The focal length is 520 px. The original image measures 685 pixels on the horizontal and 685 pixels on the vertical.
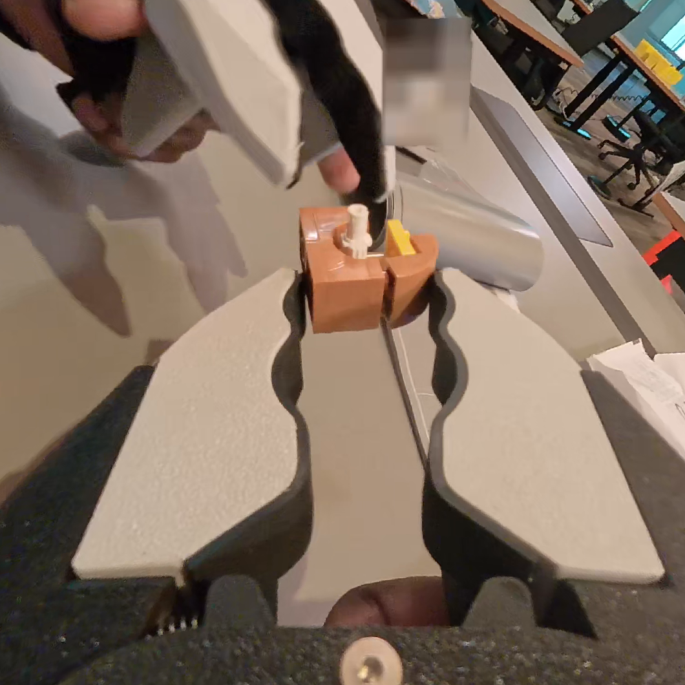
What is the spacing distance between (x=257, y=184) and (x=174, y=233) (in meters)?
0.07

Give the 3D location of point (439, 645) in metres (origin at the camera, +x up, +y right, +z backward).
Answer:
(-0.030, 0.010, -0.053)

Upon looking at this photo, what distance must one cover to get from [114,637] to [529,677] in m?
0.04

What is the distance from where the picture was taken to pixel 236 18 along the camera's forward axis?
0.397ft

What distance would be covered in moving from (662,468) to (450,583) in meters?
0.14

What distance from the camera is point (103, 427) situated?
83 mm

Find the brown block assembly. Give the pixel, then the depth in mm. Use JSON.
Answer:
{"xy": [364, 284], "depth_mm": 116}

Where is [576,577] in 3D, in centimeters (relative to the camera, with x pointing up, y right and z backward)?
(-2.8, 2.8, -6.3)

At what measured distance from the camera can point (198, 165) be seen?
0.890 ft

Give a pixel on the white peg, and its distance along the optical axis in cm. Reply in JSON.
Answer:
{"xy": [357, 227], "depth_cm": 12.0}

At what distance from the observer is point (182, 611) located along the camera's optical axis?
0.222 ft

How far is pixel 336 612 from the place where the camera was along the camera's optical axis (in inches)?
7.10

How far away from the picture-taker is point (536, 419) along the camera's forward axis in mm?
83

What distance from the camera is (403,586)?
0.20m

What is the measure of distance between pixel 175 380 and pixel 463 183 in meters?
0.39

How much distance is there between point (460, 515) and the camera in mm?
70
